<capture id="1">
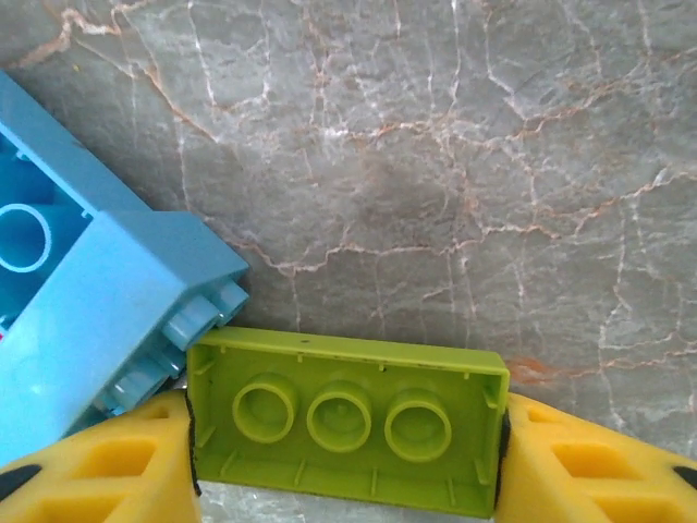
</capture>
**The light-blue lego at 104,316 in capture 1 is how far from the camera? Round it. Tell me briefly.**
The depth is 7 cm.

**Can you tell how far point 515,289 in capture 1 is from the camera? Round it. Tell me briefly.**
9 cm, roughly.

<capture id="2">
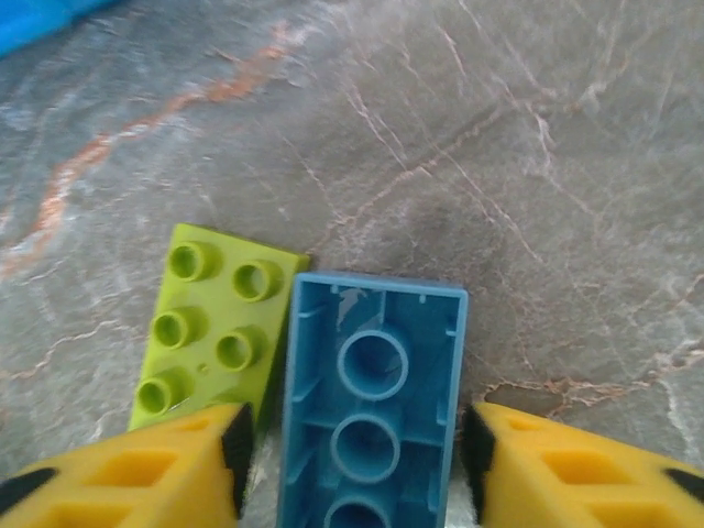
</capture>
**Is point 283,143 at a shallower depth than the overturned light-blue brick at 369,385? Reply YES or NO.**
NO

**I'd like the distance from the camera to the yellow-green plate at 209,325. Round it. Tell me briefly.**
The yellow-green plate at 209,325 sits about 10 cm away.

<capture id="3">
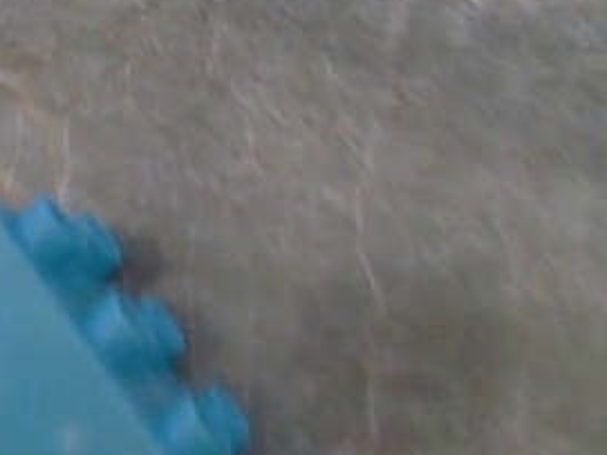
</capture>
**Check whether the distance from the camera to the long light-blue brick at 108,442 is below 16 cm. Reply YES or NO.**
YES

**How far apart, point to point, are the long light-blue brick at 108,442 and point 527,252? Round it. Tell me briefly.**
It's about 7 cm.

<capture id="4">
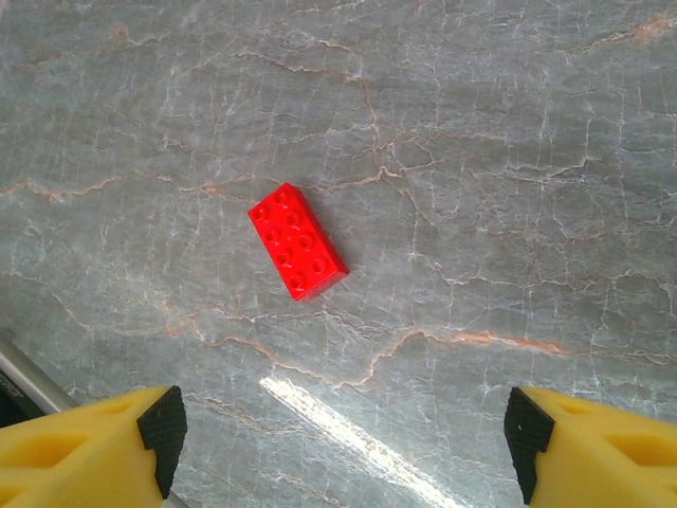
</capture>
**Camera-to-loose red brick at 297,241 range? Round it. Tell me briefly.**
Looks like 24 cm.

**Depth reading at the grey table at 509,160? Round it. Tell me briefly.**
About 22 cm from the camera.

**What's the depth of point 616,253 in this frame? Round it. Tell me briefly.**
About 20 cm from the camera.

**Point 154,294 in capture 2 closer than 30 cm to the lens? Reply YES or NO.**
YES

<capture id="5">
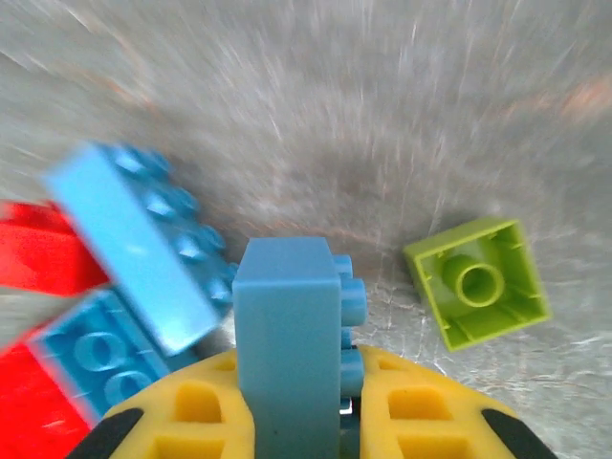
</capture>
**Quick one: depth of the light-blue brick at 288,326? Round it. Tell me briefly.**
Approximately 6 cm.

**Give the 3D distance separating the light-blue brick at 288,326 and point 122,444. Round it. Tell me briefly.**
3 cm

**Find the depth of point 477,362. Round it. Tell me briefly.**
That's 14 cm.

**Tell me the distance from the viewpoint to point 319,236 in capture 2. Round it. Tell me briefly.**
I'd estimate 10 cm.

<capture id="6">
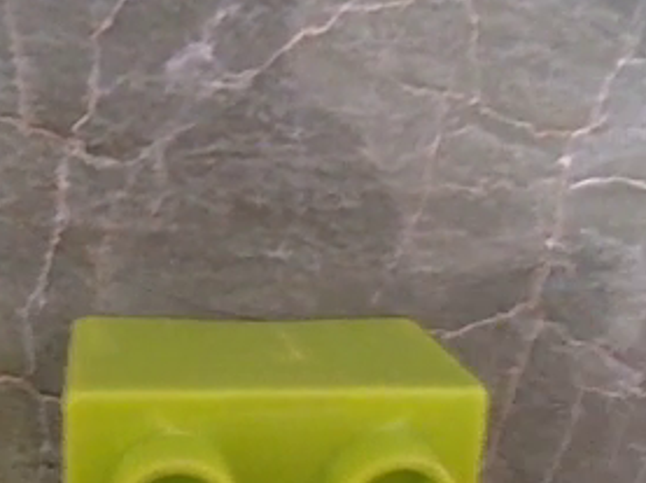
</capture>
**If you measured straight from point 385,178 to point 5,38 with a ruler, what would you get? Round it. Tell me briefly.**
About 4 cm apart.

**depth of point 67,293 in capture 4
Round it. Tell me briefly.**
Estimated at 32 cm.

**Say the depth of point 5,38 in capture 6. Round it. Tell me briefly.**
7 cm or so.

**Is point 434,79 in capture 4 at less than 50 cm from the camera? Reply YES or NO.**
YES

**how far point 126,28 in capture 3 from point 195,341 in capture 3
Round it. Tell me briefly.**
That's roughly 5 cm.

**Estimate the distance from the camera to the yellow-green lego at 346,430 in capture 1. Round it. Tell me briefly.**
Estimated at 9 cm.

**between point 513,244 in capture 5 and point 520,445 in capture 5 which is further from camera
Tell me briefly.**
It's point 513,244 in capture 5.

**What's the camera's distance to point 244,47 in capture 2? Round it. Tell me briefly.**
11 cm or so.

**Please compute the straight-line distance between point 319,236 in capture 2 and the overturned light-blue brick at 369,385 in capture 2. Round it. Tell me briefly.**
They're about 4 cm apart.

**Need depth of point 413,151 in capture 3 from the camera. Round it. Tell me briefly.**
13 cm or so.

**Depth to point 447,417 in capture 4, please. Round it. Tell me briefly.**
21 cm or so.

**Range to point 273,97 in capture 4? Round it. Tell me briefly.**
The depth is 28 cm.

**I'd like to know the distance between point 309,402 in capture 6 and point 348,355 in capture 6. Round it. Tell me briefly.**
My estimate is 1 cm.

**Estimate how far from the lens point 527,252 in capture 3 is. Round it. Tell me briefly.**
13 cm, roughly.

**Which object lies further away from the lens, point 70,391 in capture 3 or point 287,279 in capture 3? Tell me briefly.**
Point 287,279 in capture 3 is further.

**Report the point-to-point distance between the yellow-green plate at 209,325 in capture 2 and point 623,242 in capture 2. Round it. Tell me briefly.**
Looks like 9 cm.

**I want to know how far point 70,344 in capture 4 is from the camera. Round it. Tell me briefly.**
Somewhere near 31 cm.

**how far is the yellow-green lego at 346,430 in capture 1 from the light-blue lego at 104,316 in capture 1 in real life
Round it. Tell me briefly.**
Just about 5 cm.

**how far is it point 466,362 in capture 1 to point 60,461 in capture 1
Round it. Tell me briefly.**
Just about 7 cm.

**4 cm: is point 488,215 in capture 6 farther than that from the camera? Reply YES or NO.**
YES

